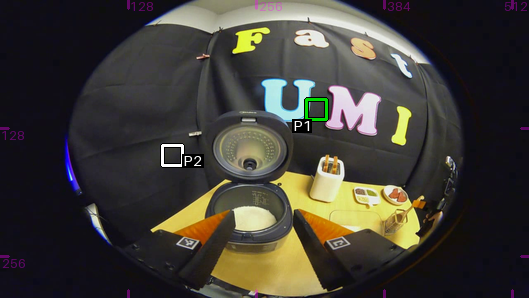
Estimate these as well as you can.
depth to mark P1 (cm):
74.5
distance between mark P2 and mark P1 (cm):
101.3
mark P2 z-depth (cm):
74.6
